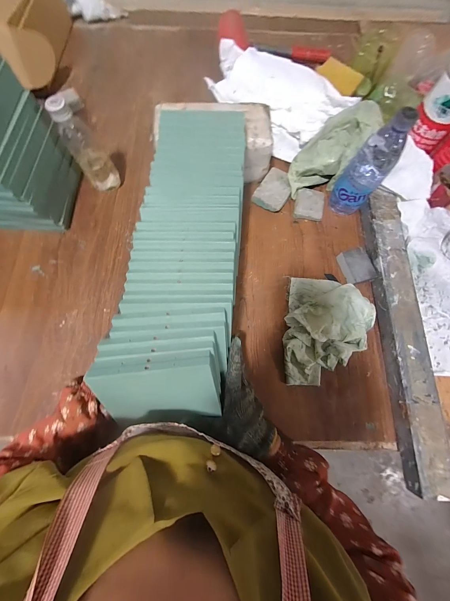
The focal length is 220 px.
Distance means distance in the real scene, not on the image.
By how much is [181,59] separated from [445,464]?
105.7cm

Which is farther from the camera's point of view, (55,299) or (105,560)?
(55,299)

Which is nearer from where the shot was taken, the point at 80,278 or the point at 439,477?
the point at 439,477

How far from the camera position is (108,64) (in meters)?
0.596

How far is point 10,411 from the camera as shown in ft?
1.260

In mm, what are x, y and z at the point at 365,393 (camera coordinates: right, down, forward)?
(253, 166, 403)

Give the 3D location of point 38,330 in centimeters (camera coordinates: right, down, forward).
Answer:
(-34.6, 5.6, 41.7)

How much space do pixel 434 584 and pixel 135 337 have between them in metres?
1.658

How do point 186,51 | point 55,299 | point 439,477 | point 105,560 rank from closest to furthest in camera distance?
point 105,560, point 439,477, point 55,299, point 186,51

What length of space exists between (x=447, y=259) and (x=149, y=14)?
0.995 m

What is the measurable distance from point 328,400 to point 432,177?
48.7 cm

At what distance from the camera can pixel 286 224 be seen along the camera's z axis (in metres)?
0.495

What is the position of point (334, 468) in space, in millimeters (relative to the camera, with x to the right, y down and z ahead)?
(543, 832, 1112)

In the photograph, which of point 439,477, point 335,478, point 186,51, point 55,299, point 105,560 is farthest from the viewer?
point 335,478

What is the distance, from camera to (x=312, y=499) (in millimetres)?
278

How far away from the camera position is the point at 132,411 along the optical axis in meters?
0.297

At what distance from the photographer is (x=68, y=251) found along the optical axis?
466 mm

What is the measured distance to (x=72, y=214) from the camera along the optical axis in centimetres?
48.2

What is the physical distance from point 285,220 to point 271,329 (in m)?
0.246

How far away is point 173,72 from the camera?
1.970ft

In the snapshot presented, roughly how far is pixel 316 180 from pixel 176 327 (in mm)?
447

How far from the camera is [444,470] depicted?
33.7 cm

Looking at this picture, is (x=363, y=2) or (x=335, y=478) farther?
(x=335, y=478)
